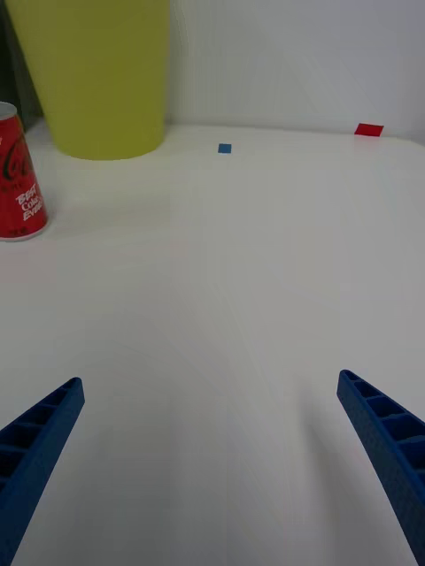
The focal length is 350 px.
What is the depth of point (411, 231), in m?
0.364
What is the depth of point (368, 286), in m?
0.291
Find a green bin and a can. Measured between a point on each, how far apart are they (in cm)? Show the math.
Green bin: pixel (98, 72), depth ≈ 38.5 cm
Can: pixel (20, 176), depth ≈ 27.9 cm
Difference in the image plane ≈ 15.3 cm
Depth difference = 38.5 - 27.9 = 10.6 cm
Total distance = sqrt(difference in the image plane^2 + depth difference^2) = sqrt(15.3^2 + 10.6^2) = 18.6 cm
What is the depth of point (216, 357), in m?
0.227
